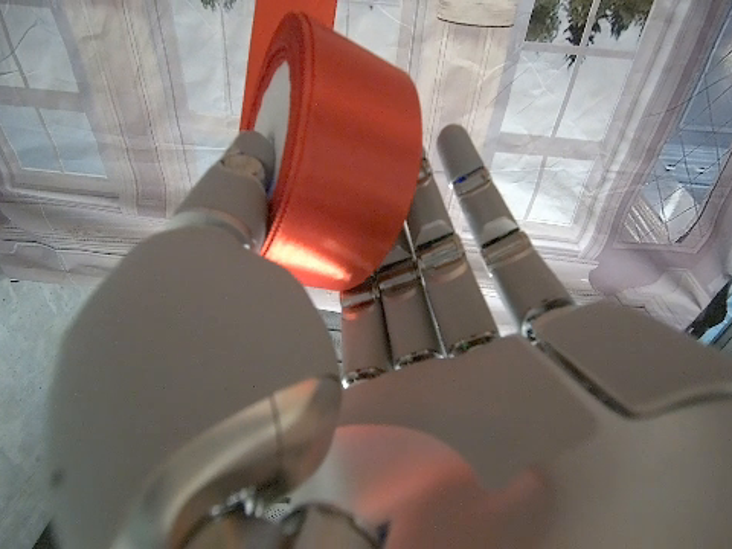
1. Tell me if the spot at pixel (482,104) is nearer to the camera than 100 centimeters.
yes
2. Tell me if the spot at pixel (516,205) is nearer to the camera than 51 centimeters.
no
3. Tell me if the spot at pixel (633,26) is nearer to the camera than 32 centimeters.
no
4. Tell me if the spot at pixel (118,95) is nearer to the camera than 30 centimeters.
no
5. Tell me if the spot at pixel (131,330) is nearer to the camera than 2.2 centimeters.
no
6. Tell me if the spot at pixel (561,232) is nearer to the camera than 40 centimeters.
no
